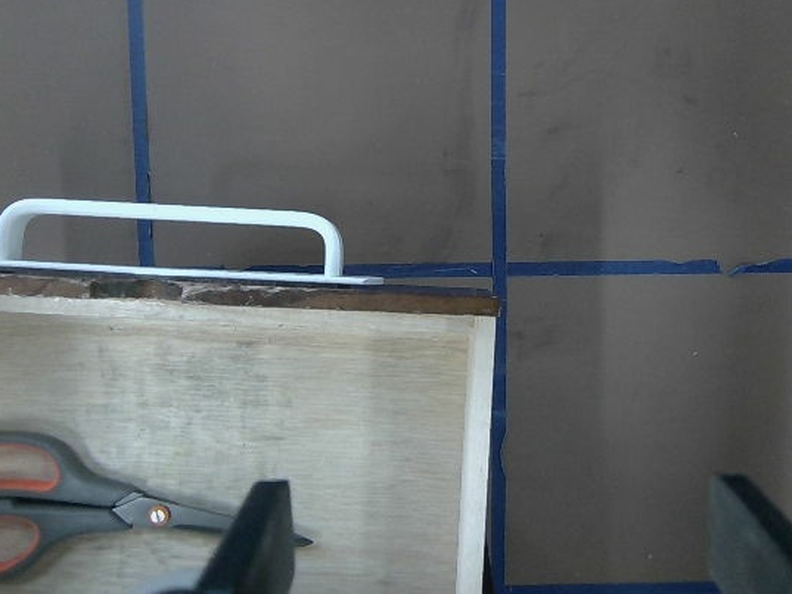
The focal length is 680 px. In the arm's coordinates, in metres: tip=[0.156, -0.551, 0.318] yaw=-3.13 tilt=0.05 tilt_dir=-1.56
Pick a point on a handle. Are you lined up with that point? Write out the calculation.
Handle: at (22, 465)
Going straight down, the gripper lands at: (470, 346)
Offset right in the image ≈ -0.228 m
Offset up in the image ≈ -0.059 m
Image right, in the arm's axes = (cos(yaw), sin(yaw)) = (cos(-3.13), sin(-3.13)) = (-1.000, -0.012)
Image up, in the arm's axes = (-sin(yaw), cos(yaw)) = (0.012, -1.000)
Move = offset right * image right + offset up * image up = -0.228 * (-1.000, -0.012) + (-0.059) * (0.012, -1.000) = (0.227, 0.062) m
New position = tip + move = (0.156, -0.551) + (0.227, 0.062) = (0.383, -0.489) m
Distance to move = sqrt(0.227^2 + 0.062^2) = 0.235 m
Lined up (within 0.02 m)? 0.235 >= 0.02, so no
